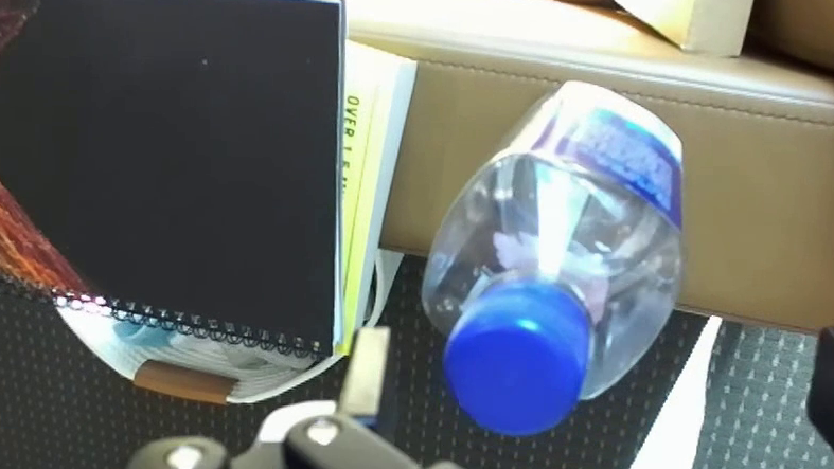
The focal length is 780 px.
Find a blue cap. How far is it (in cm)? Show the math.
Location: (517, 346)
Opposite edges: (517, 282), (517, 434)
Size in the image = 434 - 282 = 152 px
Actual size ≈ 3.4 cm
Depth = focal length × actual size / size in the image = 780 × 3.4 / 152 = 17.4 cm
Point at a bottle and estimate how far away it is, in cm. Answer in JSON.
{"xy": [550, 286], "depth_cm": 18.2}
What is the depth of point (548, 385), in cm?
16.6
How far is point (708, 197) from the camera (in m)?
0.32
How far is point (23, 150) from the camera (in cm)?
33.9
